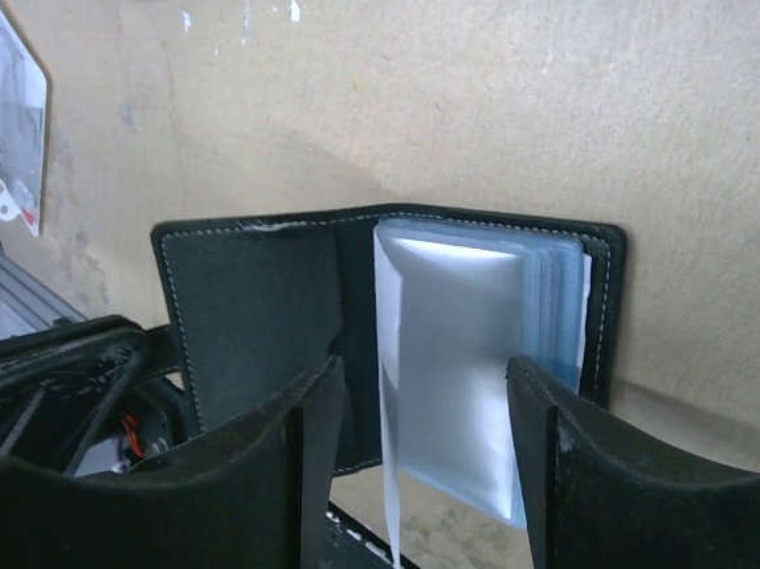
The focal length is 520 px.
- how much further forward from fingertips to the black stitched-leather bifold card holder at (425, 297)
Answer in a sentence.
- The approach-axis offset between the TCP and the black stitched-leather bifold card holder at (425, 297) is 2.5 cm.
